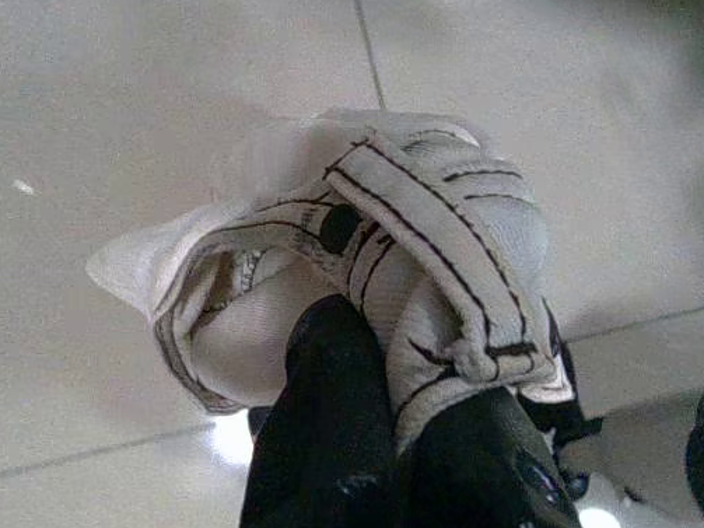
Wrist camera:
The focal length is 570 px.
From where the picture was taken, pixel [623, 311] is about 70.3 cm away.
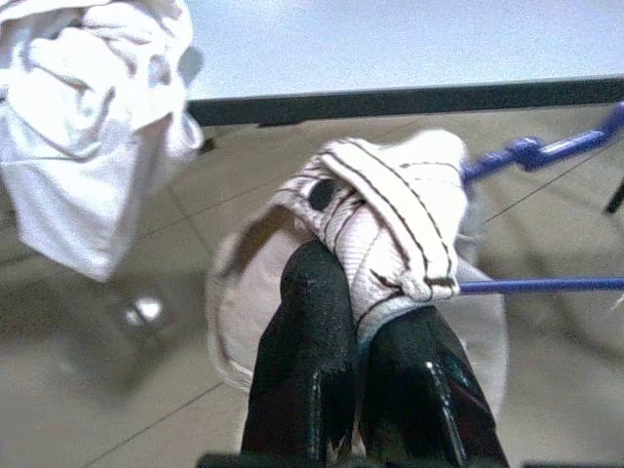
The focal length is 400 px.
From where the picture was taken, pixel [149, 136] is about 20.6 cm away.
